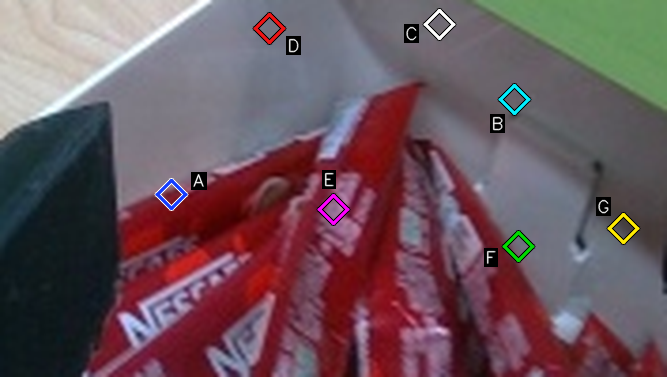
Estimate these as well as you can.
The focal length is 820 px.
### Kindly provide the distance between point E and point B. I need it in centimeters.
I'd say 5.4 cm.

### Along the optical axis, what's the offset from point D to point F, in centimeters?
3.6 cm.

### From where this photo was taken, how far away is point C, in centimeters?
19.9 cm.

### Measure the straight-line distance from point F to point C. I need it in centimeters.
Just about 6.8 cm.

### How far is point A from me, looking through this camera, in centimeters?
Estimated at 18.7 cm.

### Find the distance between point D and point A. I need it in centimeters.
Best guess: 4.5 cm.

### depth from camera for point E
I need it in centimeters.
Approximately 18.3 cm.

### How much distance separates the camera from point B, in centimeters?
Roughly 20.0 cm.

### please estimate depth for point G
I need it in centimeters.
20.4 cm or so.

